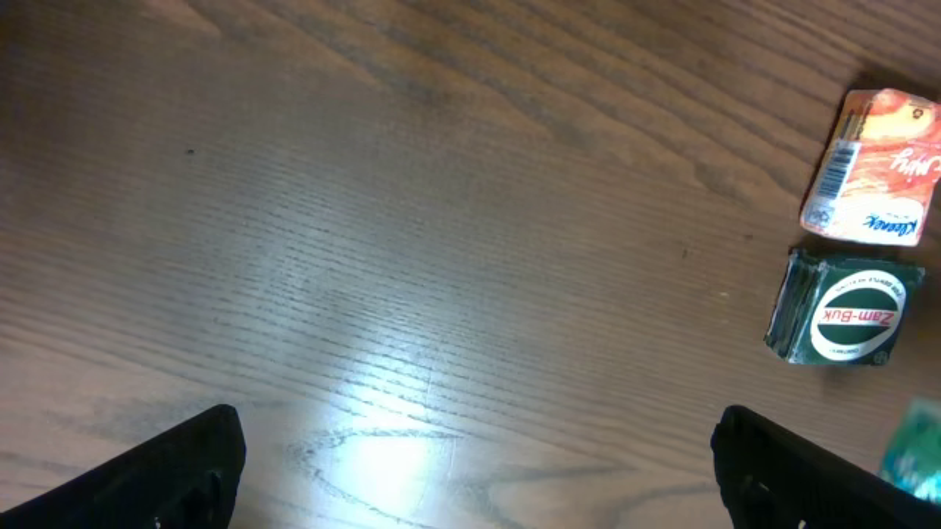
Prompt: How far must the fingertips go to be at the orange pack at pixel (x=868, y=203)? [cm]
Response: It's 25.7 centimeters.

